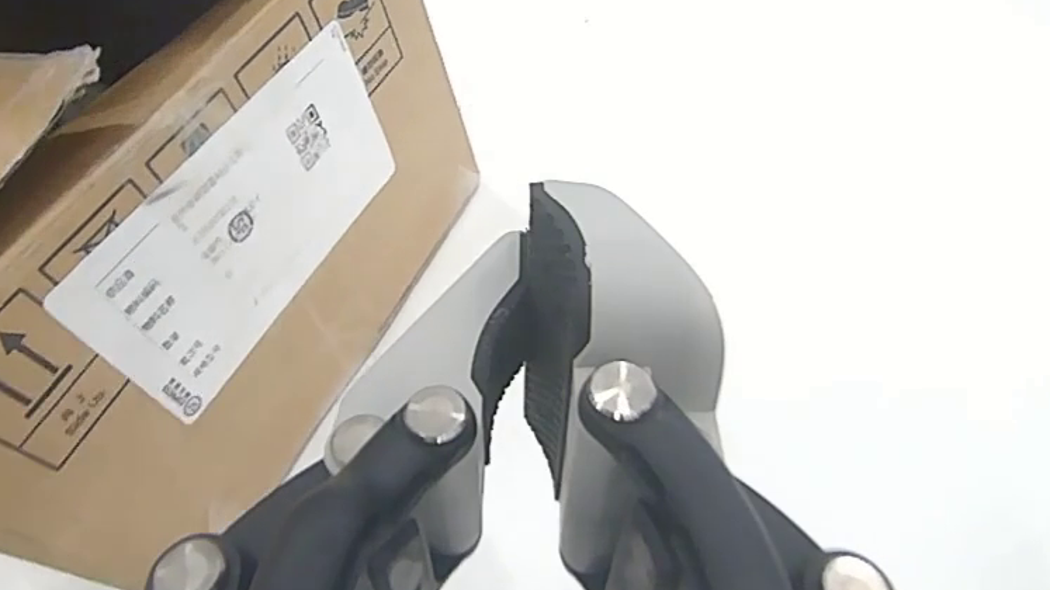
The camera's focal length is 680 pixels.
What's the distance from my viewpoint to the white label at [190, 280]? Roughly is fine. It's roughly 8 inches from the lens.
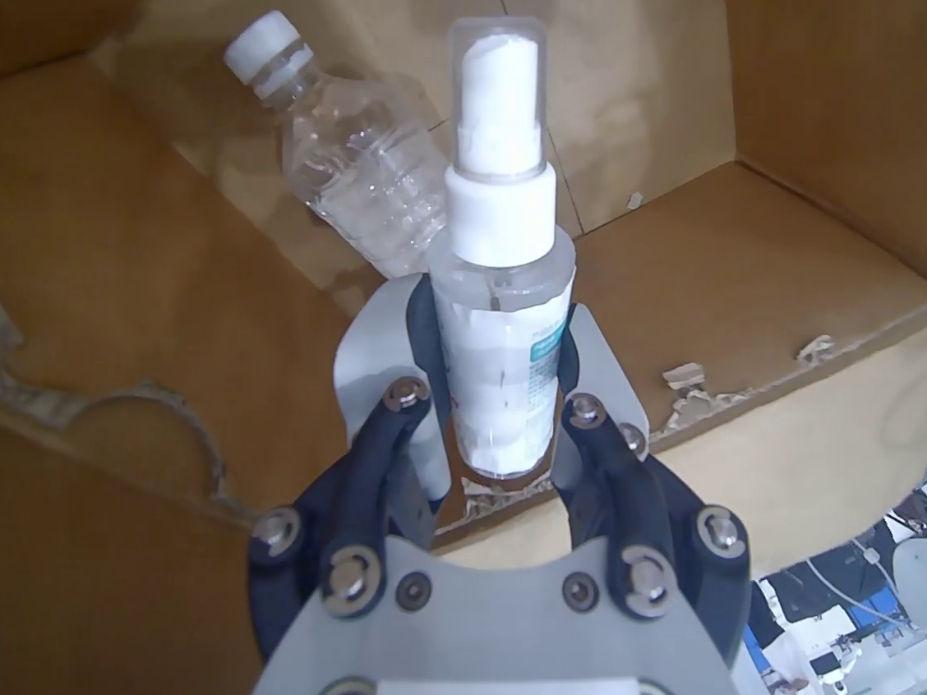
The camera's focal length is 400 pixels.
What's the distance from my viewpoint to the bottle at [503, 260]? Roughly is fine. It's roughly 4 inches from the lens.
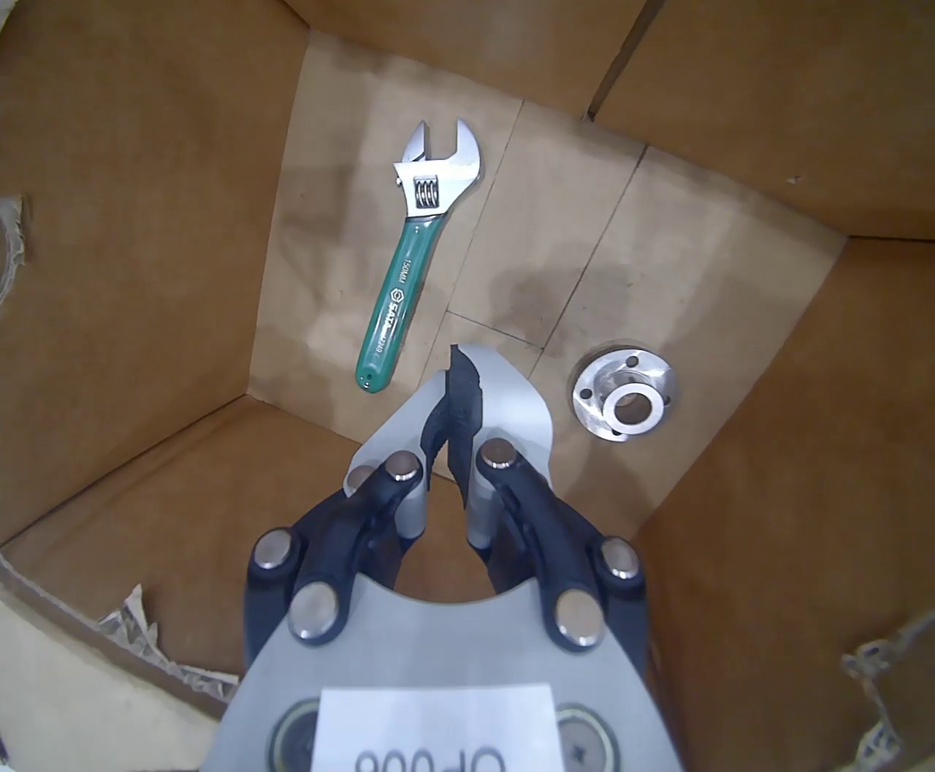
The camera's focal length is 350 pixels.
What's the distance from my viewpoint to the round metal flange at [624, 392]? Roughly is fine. It's roughly 7 inches from the lens.
